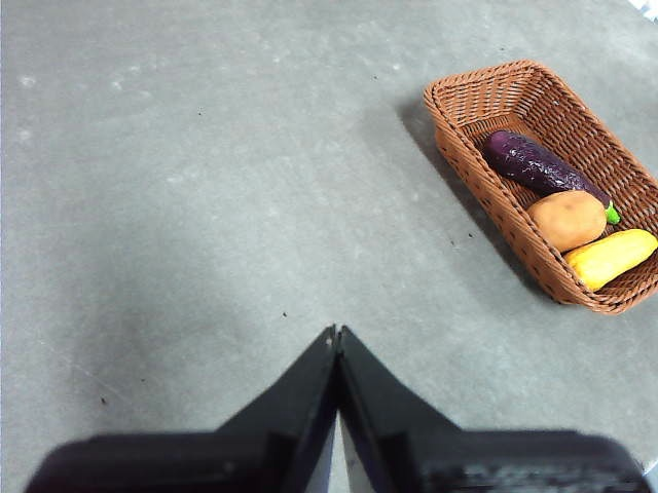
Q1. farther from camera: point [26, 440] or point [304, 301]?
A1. Point [304, 301].

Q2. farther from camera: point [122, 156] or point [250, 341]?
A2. Point [122, 156].

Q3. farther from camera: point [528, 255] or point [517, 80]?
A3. Point [517, 80].

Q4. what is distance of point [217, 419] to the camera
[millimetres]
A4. 345 mm.

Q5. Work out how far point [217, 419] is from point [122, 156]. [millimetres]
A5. 265 mm.

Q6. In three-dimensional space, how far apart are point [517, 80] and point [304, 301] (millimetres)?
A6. 372 mm.

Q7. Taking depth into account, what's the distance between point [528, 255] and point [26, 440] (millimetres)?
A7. 431 mm.

